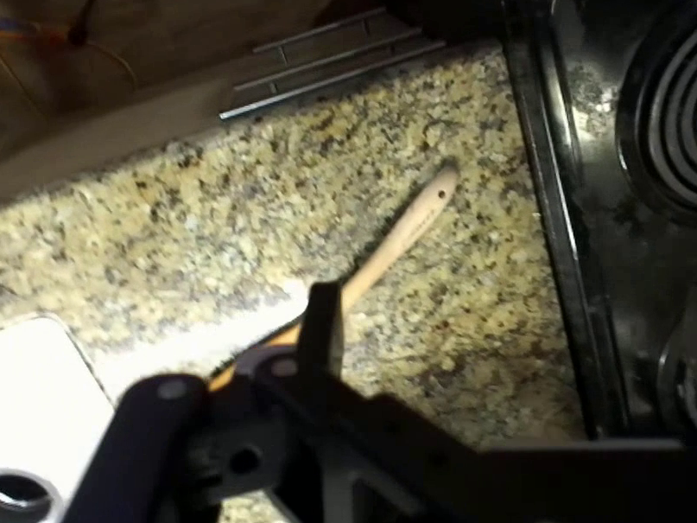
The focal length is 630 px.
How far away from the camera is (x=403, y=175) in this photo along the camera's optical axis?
1.613 ft

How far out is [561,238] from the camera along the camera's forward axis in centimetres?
48.5

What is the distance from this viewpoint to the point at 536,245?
20.67 inches

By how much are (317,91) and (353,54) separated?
168 millimetres

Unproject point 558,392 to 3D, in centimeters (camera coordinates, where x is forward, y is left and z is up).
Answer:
(59.3, -20.0, -12.5)

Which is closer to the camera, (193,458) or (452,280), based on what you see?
(193,458)

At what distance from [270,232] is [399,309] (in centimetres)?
12.8

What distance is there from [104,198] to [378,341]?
0.25 meters

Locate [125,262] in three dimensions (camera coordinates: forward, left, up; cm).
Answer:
(50.6, 17.1, 0.0)

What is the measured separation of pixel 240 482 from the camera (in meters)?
0.12

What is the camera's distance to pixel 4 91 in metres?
1.27

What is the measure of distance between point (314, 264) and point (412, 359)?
128 millimetres

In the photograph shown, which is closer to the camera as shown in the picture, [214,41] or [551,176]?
[551,176]

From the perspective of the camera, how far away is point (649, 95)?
1.363ft

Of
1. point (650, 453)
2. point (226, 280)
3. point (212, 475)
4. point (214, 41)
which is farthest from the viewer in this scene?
point (214, 41)

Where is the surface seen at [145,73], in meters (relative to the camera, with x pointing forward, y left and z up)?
(1.274, 0.397, 0.369)

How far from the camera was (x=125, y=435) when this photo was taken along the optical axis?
0.10 m

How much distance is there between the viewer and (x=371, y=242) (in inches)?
20.21

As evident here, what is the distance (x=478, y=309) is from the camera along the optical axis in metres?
0.55

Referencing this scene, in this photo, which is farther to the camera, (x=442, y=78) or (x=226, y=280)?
(x=226, y=280)

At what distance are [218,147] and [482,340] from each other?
278 millimetres

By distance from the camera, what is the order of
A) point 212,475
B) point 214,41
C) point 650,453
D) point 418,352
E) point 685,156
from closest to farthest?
point 650,453
point 212,475
point 685,156
point 418,352
point 214,41
